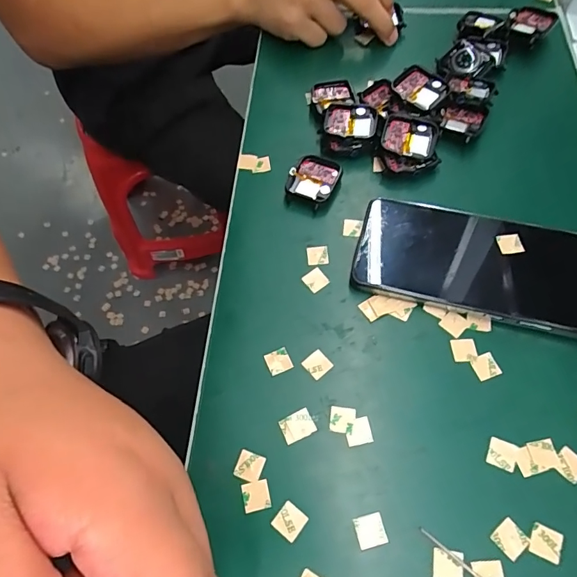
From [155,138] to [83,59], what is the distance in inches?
8.99

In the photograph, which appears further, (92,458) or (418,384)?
(418,384)

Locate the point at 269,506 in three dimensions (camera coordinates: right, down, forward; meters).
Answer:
(-0.011, 0.125, 0.251)

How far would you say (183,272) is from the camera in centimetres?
115.4

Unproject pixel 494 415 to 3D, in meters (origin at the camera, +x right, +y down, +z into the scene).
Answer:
(0.126, 0.078, 0.268)

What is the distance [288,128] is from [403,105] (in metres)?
0.099

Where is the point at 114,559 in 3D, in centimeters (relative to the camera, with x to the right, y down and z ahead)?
(-4.7, 7.4, 11.9)

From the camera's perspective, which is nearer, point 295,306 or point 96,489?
point 96,489

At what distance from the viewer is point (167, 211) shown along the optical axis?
4.027 ft

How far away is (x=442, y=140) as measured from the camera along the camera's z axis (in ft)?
1.184

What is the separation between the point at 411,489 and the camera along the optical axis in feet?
0.829

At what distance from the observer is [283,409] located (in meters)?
0.274

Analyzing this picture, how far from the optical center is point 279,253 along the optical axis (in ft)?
1.084

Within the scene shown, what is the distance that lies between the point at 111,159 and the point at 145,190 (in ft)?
1.558

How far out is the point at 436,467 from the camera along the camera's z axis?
0.257m

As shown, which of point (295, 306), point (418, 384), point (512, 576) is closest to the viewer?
point (512, 576)

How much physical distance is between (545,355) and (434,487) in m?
0.114

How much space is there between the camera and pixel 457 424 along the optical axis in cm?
26.8

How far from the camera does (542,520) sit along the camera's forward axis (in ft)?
0.789

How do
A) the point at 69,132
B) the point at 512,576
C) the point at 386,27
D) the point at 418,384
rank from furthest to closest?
1. the point at 69,132
2. the point at 386,27
3. the point at 418,384
4. the point at 512,576

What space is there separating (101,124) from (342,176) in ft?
1.786

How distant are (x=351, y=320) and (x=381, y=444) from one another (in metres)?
0.082
